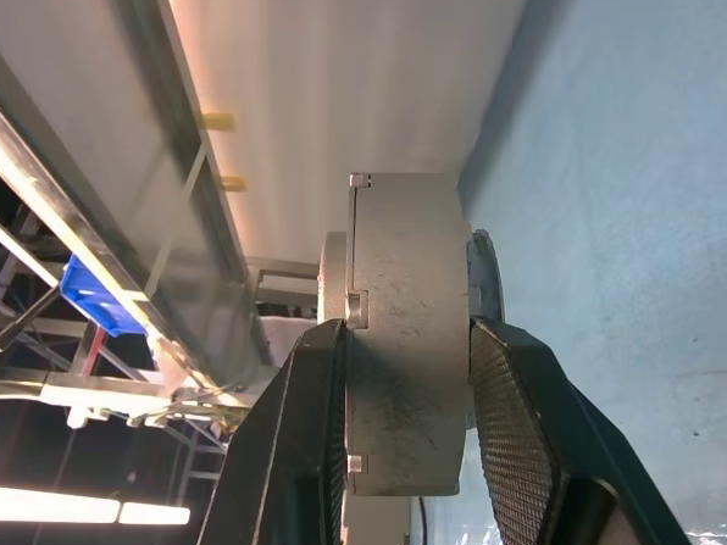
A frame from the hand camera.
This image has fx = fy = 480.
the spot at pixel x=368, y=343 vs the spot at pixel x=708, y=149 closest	the spot at pixel x=368, y=343
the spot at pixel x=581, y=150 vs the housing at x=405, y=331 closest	the housing at x=405, y=331
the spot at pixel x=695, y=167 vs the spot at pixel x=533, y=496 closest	the spot at pixel x=533, y=496
